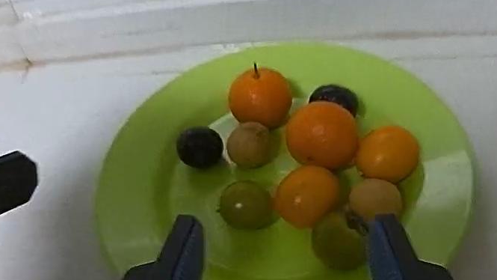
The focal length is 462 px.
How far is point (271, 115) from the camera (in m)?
0.28
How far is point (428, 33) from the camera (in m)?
0.36
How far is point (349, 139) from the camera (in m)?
0.25
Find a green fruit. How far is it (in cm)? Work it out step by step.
Location: (246, 203)
Edges: (217, 205), (274, 205)
Size in pixels = 274 - 217 = 57 px
Physical size ~ 2.9 cm
Distance = focal length * physical size / size in pixels = 462 * 2.9 / 57 = 23.5 cm
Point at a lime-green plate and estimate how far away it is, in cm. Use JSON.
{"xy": [131, 209], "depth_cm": 24.5}
